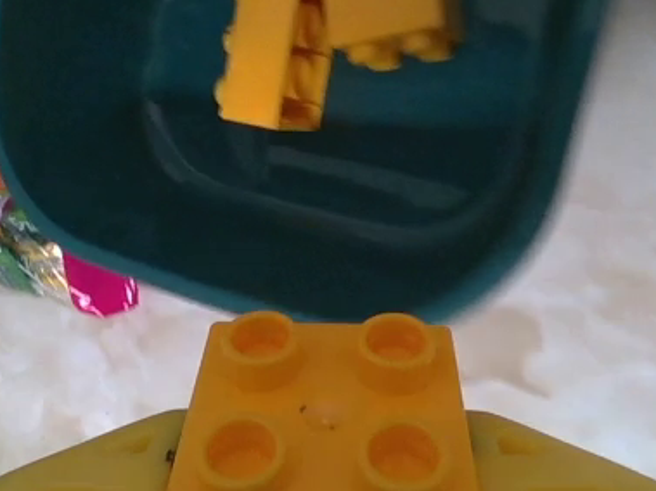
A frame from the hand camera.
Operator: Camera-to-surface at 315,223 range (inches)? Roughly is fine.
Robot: 9 inches
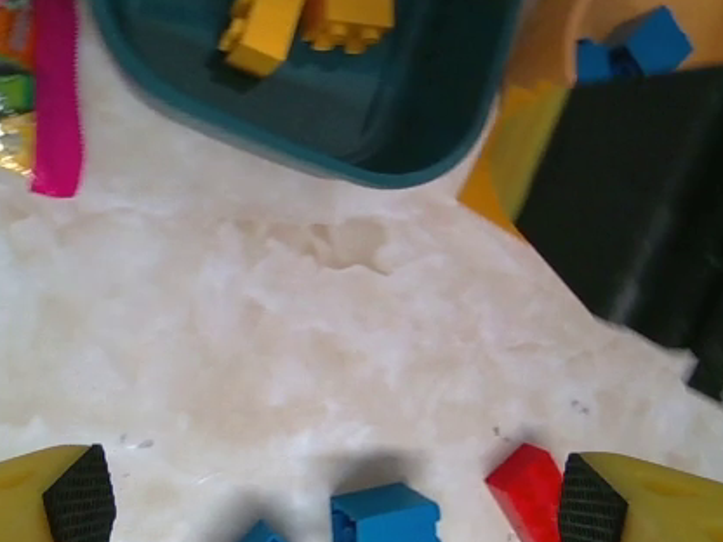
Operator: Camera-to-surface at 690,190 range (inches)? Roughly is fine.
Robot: 6 inches
